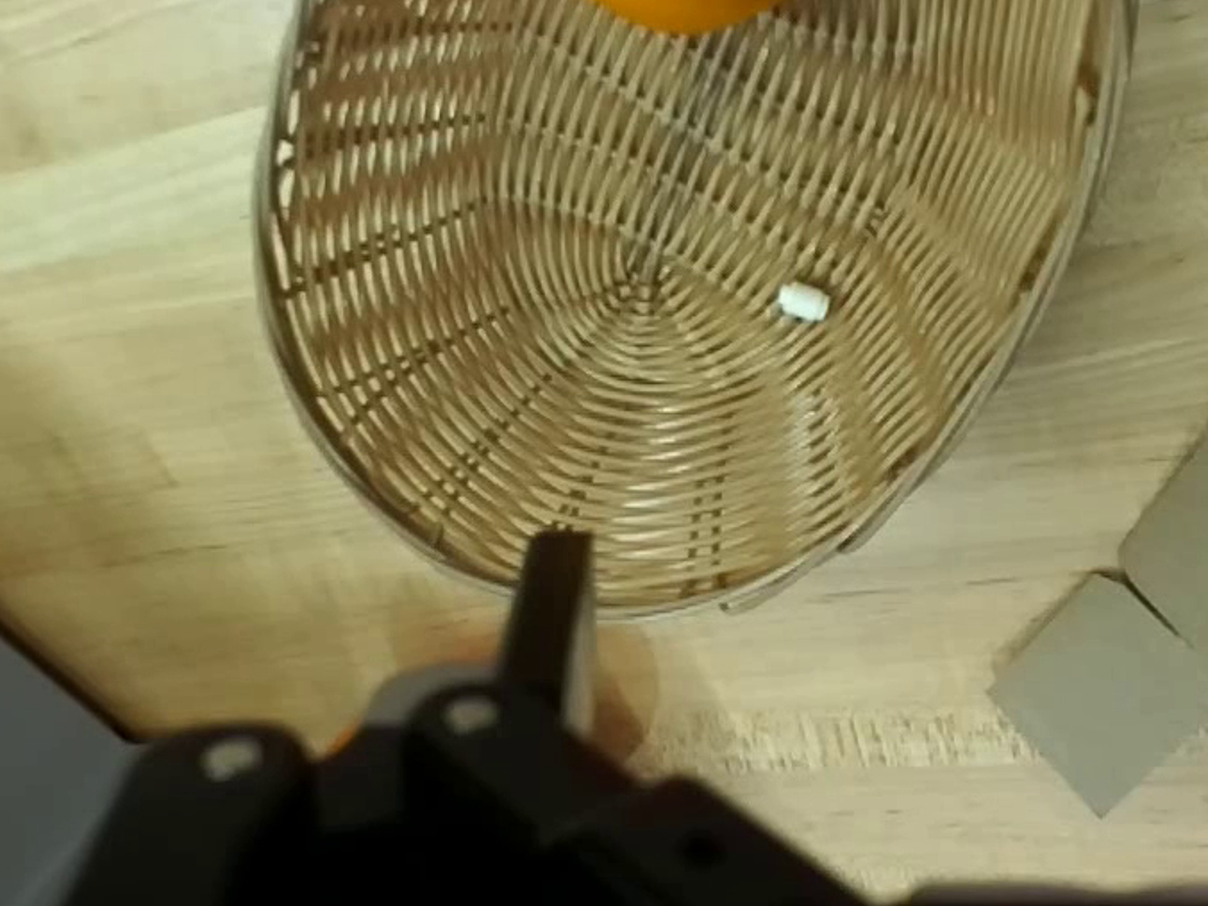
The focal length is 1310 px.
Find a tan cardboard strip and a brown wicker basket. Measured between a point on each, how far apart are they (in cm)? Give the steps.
Tan cardboard strip: at (1105, 690), depth ~ 34.5 cm
Brown wicker basket: at (556, 181), depth ~ 32.2 cm
Offset in the image plane ~ 19.2 cm
Depth offset = 34.5 - 32.2 = 2.3 cm
Total distance = sqrt(offset in the image plane**2 + depth offset**2) = sqrt(19.2**2 + 2.3**2) = 19.3 cm
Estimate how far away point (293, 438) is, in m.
0.40
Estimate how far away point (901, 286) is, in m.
0.30
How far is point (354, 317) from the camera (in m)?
0.32
